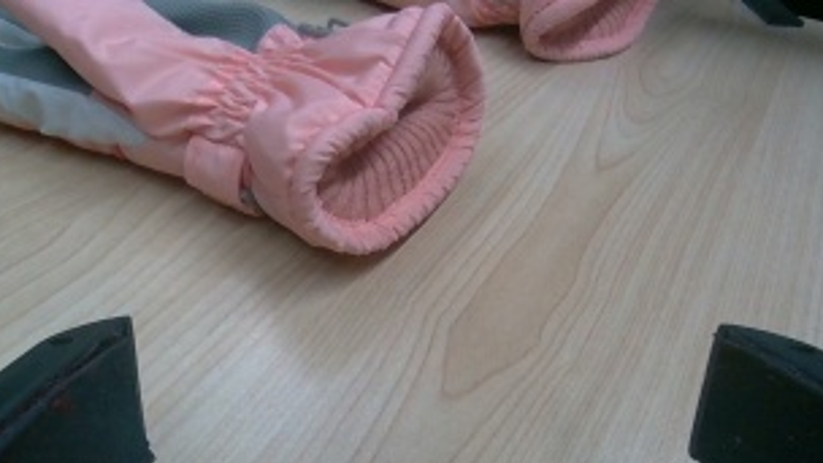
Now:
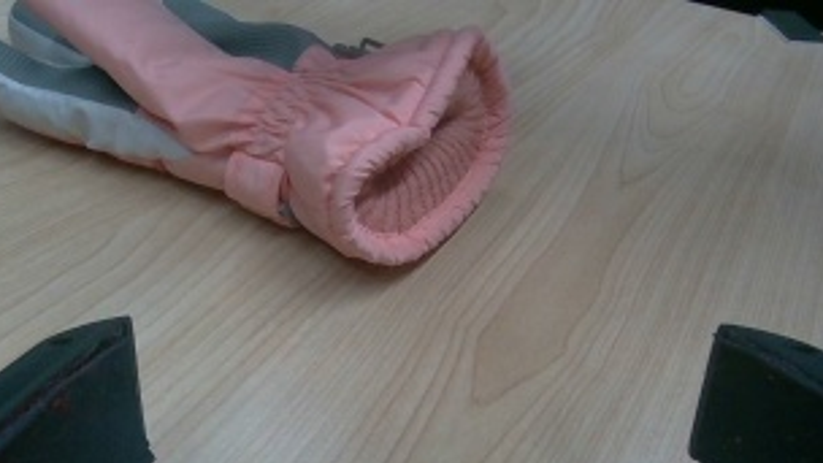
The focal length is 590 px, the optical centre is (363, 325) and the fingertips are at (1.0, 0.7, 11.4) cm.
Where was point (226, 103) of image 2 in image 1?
[184, 84]
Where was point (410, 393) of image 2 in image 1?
[378, 388]
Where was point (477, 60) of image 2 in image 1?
[447, 40]
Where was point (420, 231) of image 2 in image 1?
[390, 219]
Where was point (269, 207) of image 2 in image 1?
[230, 194]
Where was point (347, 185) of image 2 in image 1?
[308, 170]
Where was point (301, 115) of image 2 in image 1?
[262, 96]
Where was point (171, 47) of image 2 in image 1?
[126, 25]
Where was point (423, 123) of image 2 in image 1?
[389, 104]
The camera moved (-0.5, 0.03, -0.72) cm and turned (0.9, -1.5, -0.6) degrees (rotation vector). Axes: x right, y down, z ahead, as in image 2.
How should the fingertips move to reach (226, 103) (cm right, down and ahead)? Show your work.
In image 1: (184, 84)
Lens distortion: small
With the camera's turn undone = (184, 84) rotated by (-0.9, 1.5, 0.6) degrees = (204, 95)
Parallax in x = 204 - 226 = -22 px
Pixels from centre = 204 - 363 = -159 px
Depth = (focal length × move right - pixels from centre × move ahead) / parallax = (590 × (-0.5) - (-159) × (-0.72)) / (-22) = (-295 - 114.48) / (-22) = -409.48 / (-22) = 18.6 cm
Right of the camera = (x - centre x) × depth / focal length = (226 - 363) × 18.6 / 590 = -4.3 cm
Down from the camera = (y - centre y) × depth / focal length = (103 - 325) × 18.6 / 590 = -7.0 cm
From the fingertips = (right, down, depth) - fingertips = (-4.3, -7.0, 18.6) - (1.0, 0.7, 11.4) = (-5.3, -7.7, 7.2) cm
Between the fingers? no
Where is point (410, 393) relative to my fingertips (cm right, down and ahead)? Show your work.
In image 1: (378, 388)
Lens distortion: small
With the camera's turn undone = (378, 388) rotated by (-0.9, 1.5, 0.6) degrees = (393, 398)
Parallax in x = 393 - 410 = -17 px
Pixels from centre = 393 - 363 = 30 px
Depth = (focal length × move right - pixels from centre × move ahead) / parallax = (590 × (-0.5) - 30 × (-0.72)) / (-17) = (-295 - (-21.6)) / (-17) = -273.4 / (-17) = 16.1 cm
Right of the camera = (x - centre x) × depth / focal length = (410 - 363) × 16.1 / 590 = 1.3 cm
Down from the camera = (y - centre y) × depth / focal length = (393 - 325) × 16.1 / 590 = 1.9 cm
From the fingertips = (right, down, depth) - fingertips = (1.3, 1.9, 16.1) - (1.0, 0.7, 11.4) = (0.3, 1.2, 4.7) cm
Between the fingers? no
